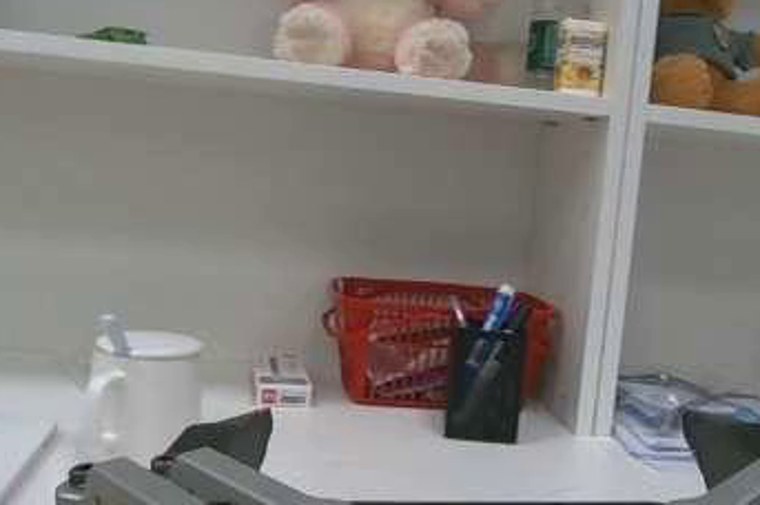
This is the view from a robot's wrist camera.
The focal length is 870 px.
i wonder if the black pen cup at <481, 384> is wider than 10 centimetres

No.

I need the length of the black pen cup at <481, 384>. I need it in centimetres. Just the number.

11

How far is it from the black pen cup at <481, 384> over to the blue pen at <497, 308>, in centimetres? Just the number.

9

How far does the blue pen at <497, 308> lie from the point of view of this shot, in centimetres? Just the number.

89

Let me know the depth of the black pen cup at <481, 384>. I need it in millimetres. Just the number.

844

